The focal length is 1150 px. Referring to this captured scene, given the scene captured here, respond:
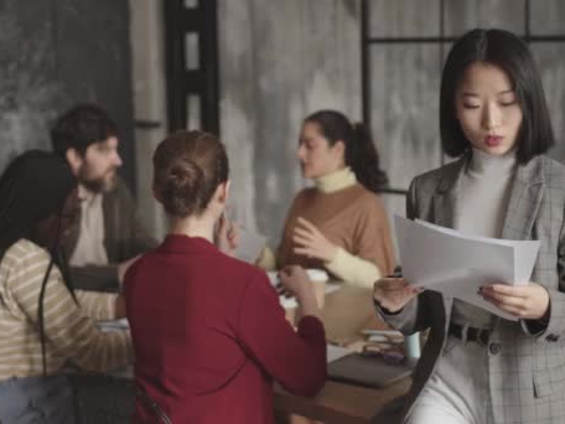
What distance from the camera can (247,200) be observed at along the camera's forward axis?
6.73 m

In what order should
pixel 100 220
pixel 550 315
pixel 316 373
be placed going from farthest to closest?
pixel 100 220, pixel 316 373, pixel 550 315

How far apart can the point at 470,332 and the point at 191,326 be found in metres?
0.60

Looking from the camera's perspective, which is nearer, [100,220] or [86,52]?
[100,220]

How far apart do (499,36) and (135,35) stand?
4.36 metres

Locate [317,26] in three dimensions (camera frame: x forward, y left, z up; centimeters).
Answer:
(674, -21, 109)

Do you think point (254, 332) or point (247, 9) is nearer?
point (254, 332)

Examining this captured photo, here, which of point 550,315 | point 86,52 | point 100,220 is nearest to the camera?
point 550,315

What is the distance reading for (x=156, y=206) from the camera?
666 cm

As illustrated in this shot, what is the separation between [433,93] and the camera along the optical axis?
6.12 meters

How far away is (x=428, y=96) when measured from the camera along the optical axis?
6151mm

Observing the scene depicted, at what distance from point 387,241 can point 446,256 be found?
7.24ft

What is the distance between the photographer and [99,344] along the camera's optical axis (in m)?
3.01

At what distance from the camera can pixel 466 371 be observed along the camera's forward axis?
231 cm

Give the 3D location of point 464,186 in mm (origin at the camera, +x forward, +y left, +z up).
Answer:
(2386, -378, 53)

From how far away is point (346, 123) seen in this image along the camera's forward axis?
441 centimetres

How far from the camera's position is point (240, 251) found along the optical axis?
330cm

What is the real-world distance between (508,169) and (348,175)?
2.11 meters

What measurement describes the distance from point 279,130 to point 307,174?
2.35 m

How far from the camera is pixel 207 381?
8.16 ft

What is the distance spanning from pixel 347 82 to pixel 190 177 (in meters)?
4.52

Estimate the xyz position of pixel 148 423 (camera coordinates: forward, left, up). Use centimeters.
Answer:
(250, 29, -46)

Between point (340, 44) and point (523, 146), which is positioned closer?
point (523, 146)
